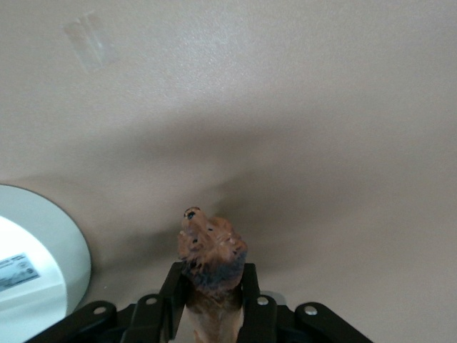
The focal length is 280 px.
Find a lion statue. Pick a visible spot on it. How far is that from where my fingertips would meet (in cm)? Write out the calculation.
Where the fingertips would meet: pixel (213, 279), depth ≈ 16.4 cm
Lion statue: pixel (211, 268), depth ≈ 14.7 cm
Forward = object depth - fingertip depth = 14.7 - 16.4 = -1.7 cm
Right of the fingertips ≈ 0.0 cm
Down from the fingertips ≈ -1.2 cm
Distance = √(forward² + right² + down²) = √((-1.7)² + 0.0² + (-1.2)²) = 2.1 cm
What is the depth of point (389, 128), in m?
0.194
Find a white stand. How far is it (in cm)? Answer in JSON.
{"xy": [32, 261], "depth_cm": 16.8}
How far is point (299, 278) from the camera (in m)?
0.220
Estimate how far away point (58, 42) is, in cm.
16.1
